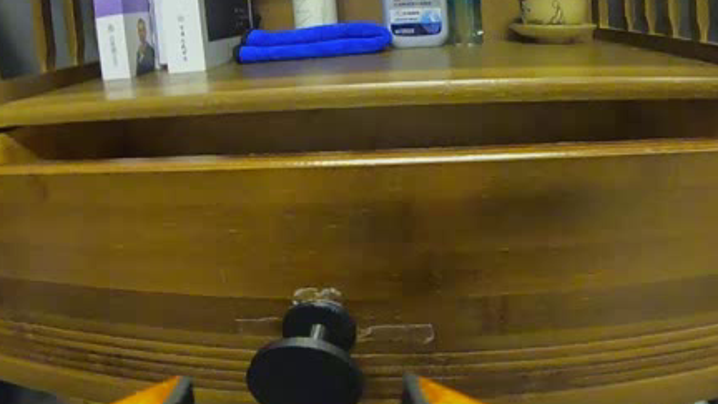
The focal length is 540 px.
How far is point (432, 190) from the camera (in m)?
0.15
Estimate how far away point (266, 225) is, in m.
0.16
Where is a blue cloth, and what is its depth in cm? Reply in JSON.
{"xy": [329, 39], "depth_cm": 46.5}
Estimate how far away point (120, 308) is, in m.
0.18
